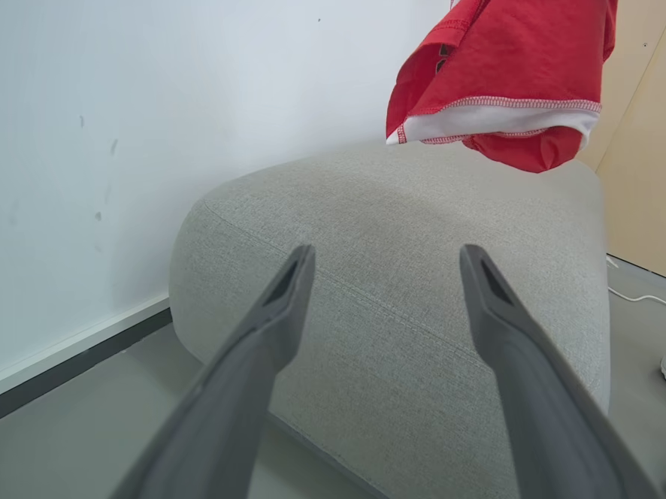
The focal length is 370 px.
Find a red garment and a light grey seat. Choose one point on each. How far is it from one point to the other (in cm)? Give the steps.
Red garment: pixel (498, 79), depth ≈ 27.4 cm
Light grey seat: pixel (385, 394), depth ≈ 37.0 cm
Offset across the image ≈ 29.2 cm
Depth offset = 37.0 - 27.4 = 9.6 cm
Distance = sqrt(offset across the image^2 + depth offset^2) = sqrt(29.2^2 + 9.6^2) = 30.7 cm
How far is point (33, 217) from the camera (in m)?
0.42
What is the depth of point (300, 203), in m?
0.47
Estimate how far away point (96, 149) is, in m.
0.45
